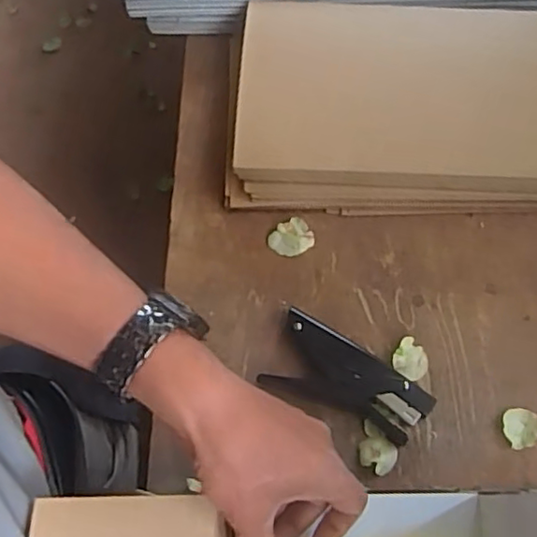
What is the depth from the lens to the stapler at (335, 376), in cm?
54.5
